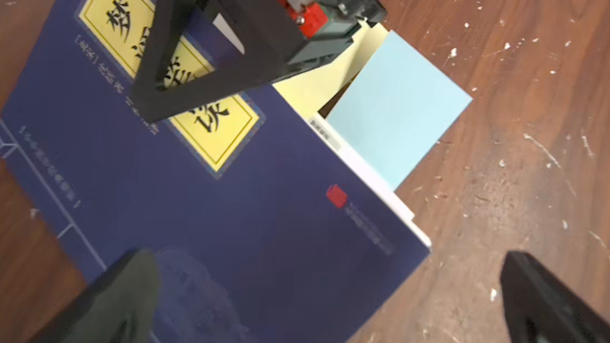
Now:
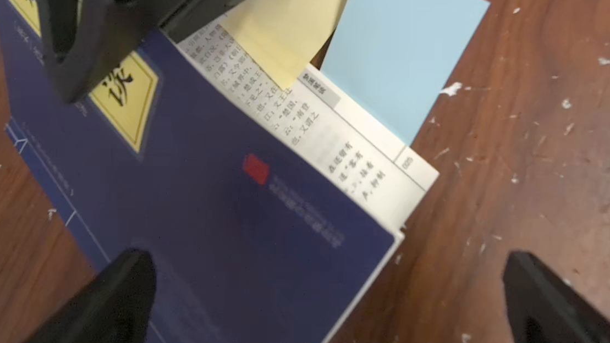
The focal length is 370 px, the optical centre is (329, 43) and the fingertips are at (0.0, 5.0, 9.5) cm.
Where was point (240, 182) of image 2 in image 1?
[317, 204]
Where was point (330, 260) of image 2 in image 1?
[377, 265]
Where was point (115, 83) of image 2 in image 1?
[206, 113]
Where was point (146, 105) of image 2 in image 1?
[240, 136]
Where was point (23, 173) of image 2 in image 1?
out of view
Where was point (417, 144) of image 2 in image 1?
[403, 183]
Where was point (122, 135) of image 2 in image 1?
[201, 155]
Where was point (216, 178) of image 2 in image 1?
[294, 200]
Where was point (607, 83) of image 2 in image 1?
[527, 152]
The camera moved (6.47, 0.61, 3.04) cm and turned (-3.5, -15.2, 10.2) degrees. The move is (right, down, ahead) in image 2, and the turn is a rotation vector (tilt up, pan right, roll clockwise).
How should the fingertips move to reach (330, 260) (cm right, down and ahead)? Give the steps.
Match in image 1: (377, 265)
Lens distortion: small
With the camera's turn undone = (377, 265) rotated by (3.5, 15.2, -10.2) degrees = (519, 232)
Parallax in x = 519 - 330 = 189 px
Pixels from centre = 519 - 329 = 190 px
Depth = (focal length · move right - pixels from centre · move ahead) / parallax = (370 · 6.47 - 190 · 3.04) / 189 = (2393.9 - 577.6) / 189 = 1816.3 / 189 = 9.6 cm
Right of the camera ≈ 0.0 cm
Down from the camera ≈ 5.2 cm
Offset = (right, down, depth) - fingertips = (0.0, 5.2, 9.6) - (0.0, 5.0, 9.5) = (0.0, 0.2, 0.1) cm
Would the fingertips close on that exact spot? yes
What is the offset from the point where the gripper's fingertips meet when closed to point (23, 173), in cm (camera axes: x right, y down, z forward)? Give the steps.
Match in image 1: out of view, so can't triangulate
Estimated depth ≈ 20.2 cm
Right of the camera ≈ -16.7 cm
Down from the camera ≈ 6.6 cm
Offset = (right, down, depth) - fingertips = (-16.7, 6.6, 20.2) - (0.0, 5.0, 9.5) = (-16.7, 1.6, 10.7) cm
Would the fingertips close on that exact spot? no
